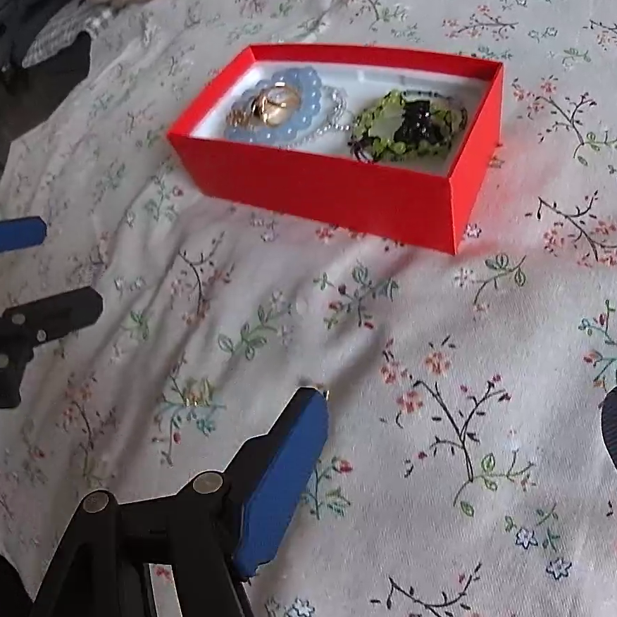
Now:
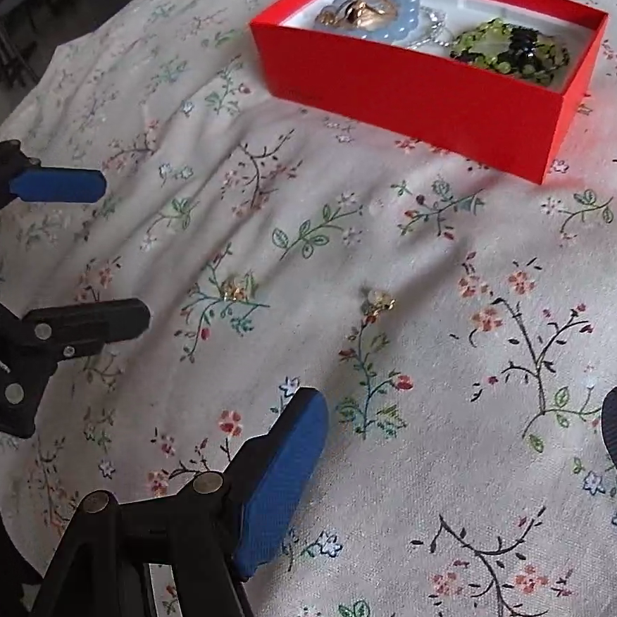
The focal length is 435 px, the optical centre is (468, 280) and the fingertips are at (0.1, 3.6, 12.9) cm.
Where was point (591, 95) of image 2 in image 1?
[503, 144]
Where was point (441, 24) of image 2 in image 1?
[342, 105]
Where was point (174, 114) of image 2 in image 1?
[120, 224]
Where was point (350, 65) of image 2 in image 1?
[260, 168]
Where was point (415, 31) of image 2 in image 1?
[317, 117]
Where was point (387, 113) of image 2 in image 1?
[305, 203]
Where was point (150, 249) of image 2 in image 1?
[119, 362]
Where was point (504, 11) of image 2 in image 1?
[402, 78]
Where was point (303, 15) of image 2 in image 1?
[214, 116]
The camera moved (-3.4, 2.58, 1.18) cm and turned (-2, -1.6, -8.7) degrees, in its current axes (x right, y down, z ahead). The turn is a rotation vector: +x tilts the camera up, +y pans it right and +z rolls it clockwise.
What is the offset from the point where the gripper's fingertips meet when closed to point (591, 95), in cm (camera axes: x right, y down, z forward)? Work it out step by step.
Same point in image 1: (503, 144)
Lens distortion: too large to triangulate
Depth ~ 24.0 cm
Right of the camera ~ 7.5 cm
Down from the camera ~ -11.3 cm
Offset = (right, down, depth) - fingertips = (7.5, -11.3, 24.0) - (0.1, 3.6, 12.9) = (7.4, -14.9, 11.1) cm
Would closing now pinch that exact spot? no
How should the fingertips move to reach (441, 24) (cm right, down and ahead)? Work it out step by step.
Same point in image 1: (342, 105)
Lens distortion: too large to triangulate
Depth ~ 21.3 cm
Right of the camera ~ -1.5 cm
Down from the camera ~ -14.4 cm
Offset = (right, down, depth) - fingertips = (-1.5, -14.4, 21.3) - (0.1, 3.6, 12.9) = (-1.6, -18.0, 8.4) cm
Would closing now pinch that exact spot? no
